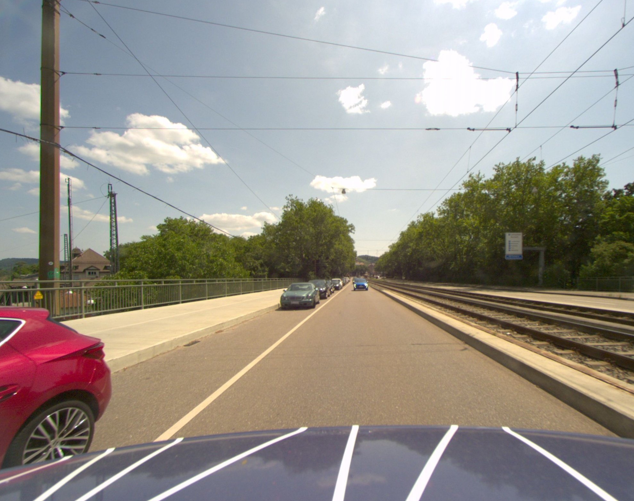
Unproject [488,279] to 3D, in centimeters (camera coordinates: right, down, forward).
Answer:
(2714, 446, 4274)

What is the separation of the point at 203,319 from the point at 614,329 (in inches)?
485

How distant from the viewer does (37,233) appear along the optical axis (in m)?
9.95

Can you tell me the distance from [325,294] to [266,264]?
96.5 feet

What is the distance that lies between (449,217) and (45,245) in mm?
55458

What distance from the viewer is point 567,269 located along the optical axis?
31.2m

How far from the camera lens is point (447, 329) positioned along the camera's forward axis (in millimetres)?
7221

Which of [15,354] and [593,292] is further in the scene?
[593,292]

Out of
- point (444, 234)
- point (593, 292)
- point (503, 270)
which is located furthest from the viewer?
point (444, 234)

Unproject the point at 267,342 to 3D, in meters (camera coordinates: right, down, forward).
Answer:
(-1.26, 2.45, 7.80)

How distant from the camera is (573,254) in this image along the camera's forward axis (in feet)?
107

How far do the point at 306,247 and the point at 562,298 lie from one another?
129 feet

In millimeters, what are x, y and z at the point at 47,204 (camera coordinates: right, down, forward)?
(-7919, -1306, 10122)

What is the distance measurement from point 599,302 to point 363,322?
14.7 metres

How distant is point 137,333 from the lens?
836 cm

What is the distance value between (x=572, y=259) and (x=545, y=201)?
26.7 ft

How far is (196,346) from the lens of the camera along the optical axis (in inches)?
308

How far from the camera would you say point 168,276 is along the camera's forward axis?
2435 cm

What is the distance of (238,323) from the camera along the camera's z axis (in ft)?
34.8

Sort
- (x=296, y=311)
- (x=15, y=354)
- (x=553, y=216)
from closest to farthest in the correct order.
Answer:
1. (x=15, y=354)
2. (x=296, y=311)
3. (x=553, y=216)

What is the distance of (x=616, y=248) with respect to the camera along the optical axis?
69.7 feet

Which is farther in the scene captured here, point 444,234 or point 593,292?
point 444,234

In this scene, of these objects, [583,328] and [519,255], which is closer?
[583,328]
